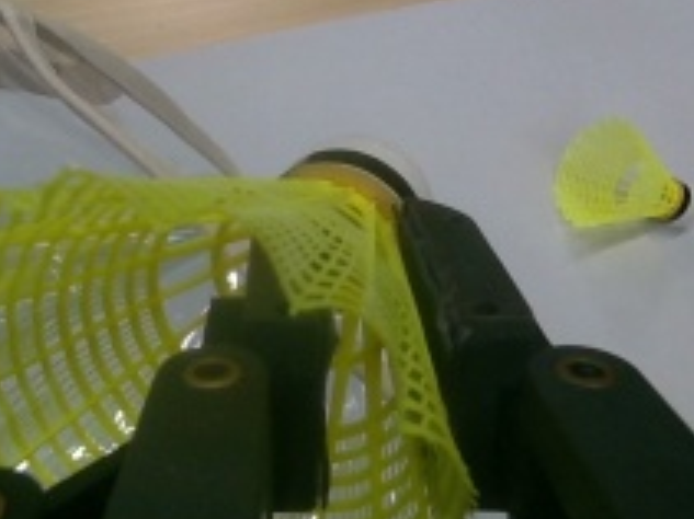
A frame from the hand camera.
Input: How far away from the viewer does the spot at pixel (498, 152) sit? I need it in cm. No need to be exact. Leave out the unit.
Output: 45
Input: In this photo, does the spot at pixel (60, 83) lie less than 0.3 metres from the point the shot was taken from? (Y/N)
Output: Y
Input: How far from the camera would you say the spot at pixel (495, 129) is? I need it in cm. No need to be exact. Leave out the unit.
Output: 45
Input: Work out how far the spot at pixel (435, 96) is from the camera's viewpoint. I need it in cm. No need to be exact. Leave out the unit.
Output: 45
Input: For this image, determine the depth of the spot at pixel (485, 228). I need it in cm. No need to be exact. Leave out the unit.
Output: 42
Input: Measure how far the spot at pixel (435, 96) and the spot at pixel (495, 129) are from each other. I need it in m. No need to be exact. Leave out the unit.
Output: 0.04
